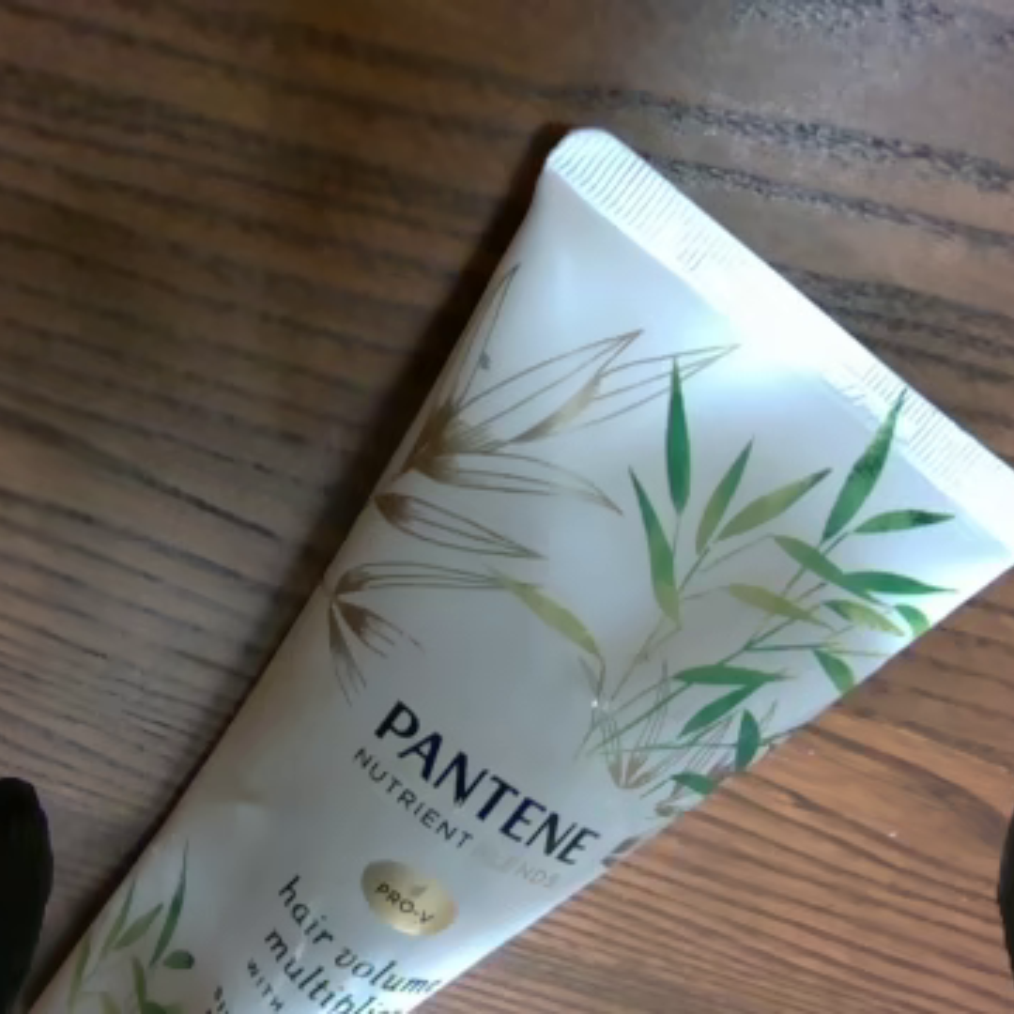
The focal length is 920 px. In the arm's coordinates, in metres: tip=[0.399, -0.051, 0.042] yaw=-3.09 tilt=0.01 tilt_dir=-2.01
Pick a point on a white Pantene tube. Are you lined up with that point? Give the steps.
White Pantene tube: pixel (683, 519)
Where the gripper would land: (498, 741)
Error right in the image ≈ 0.021 m
Error up in the image ≈ 0.024 m
Image right, in the arm's axes = (cos(yaw), sin(yaw)) = (cos(-3.09), sin(-3.09)) = (-0.999, -0.052)
Image up, in the arm's axes = (-sin(yaw), cos(yaw)) = (0.052, -0.999)
Move = error right × image right + error up × image up = 0.021 × (-0.999, -0.052) + 0.024 × (0.052, -0.999) = (-0.020, -0.025) m
Goal = tip + move = (0.399, -0.051) + (-0.020, -0.025) = (0.379, -0.076) m
Length of the move = √((-0.020)² + (-0.025)²) = 0.032 m
Lined up (within 0.02 m)? 0.032 ≥ 0.02, so no
